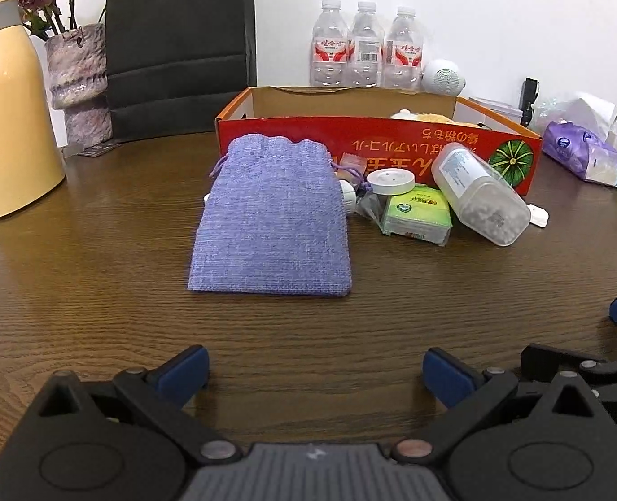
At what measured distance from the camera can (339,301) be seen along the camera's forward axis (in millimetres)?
191

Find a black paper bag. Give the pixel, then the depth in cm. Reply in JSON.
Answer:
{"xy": [181, 44], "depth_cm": 43.4}

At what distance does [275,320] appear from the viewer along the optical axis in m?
0.18

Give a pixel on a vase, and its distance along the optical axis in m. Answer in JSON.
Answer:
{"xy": [80, 85], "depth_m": 0.444}

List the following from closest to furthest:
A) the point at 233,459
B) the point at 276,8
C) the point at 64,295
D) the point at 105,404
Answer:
the point at 233,459 → the point at 105,404 → the point at 64,295 → the point at 276,8

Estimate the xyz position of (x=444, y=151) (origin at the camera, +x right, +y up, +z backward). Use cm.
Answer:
(11.8, 8.8, -27.0)

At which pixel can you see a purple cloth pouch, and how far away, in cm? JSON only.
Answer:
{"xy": [271, 223], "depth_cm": 20.9}

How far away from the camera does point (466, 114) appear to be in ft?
1.44

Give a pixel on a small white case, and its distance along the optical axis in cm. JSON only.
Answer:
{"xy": [537, 215], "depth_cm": 26.9}

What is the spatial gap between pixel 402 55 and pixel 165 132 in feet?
1.41

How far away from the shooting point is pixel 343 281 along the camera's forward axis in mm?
191

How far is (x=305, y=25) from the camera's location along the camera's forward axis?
520 mm

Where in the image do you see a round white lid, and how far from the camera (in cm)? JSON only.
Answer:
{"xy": [394, 181], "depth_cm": 26.1}

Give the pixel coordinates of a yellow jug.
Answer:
[2,115]

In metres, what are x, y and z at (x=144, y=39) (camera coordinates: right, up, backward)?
(-0.269, 0.350, -0.422)

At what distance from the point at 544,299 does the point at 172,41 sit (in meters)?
0.58

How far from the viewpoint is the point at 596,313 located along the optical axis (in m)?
0.17

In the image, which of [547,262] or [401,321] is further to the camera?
[547,262]

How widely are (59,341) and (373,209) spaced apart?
236 millimetres

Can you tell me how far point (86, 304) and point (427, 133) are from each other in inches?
12.01

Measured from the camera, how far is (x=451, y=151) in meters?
0.26

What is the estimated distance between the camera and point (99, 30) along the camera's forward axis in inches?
16.62

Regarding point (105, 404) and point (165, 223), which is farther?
point (165, 223)
